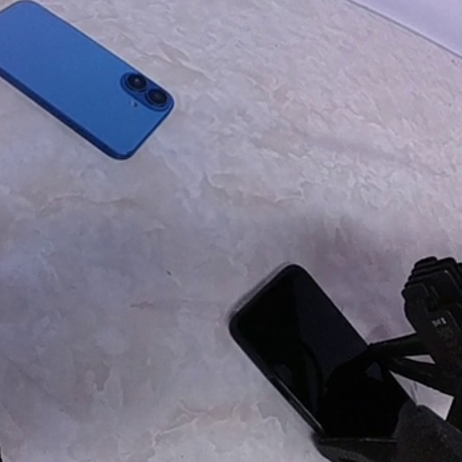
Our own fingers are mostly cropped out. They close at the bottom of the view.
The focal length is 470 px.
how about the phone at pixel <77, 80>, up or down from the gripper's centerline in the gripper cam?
Up
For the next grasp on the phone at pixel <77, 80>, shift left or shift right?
Left
